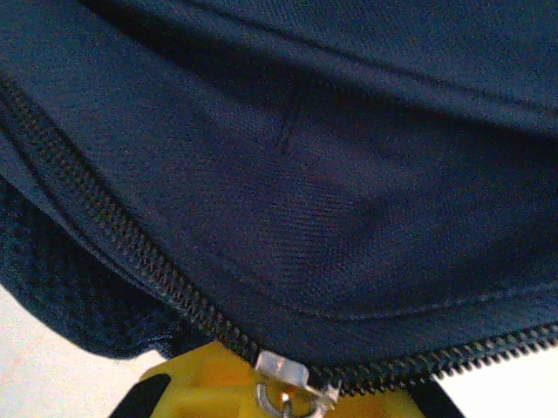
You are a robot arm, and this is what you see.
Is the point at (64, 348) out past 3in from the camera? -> yep
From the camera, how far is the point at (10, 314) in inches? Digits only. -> 5.4
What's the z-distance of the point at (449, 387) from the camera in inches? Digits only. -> 7.8
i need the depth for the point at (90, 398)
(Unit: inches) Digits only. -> 5.9
